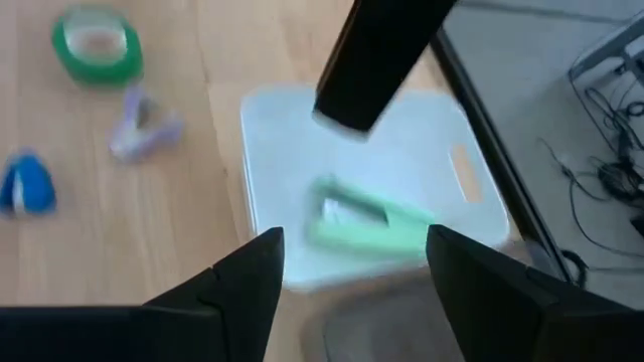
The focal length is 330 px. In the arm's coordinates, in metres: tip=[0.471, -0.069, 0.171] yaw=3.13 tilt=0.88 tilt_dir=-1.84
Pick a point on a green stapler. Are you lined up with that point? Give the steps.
Green stapler: pixel (367, 226)
Going straight down, the gripper lands at: (273, 302)
Gap right in the picture ≈ 0.065 m
Gap up in the picture ≈ 0.056 m
Picture right, in the arm's axes = (cos(yaw), sin(yaw)) = (cos(3.13), sin(3.13)) = (-1.000, 0.012)
Picture up, in the arm's axes = (-sin(yaw), cos(yaw)) = (-0.012, -1.000)
Move = gap right × picture right + gap up × picture up = 0.065 × (-1.000, 0.012) + 0.056 × (-0.012, -1.000) = (-0.066, -0.055) m
Goal = tip + move = (0.471, -0.069) + (-0.066, -0.055) = (0.405, -0.124) m
Distance to move = √((-0.066)² + (-0.055)²) = 0.086 m
Lined up (within 0.02 m)? 0.086 ≥ 0.02, so no
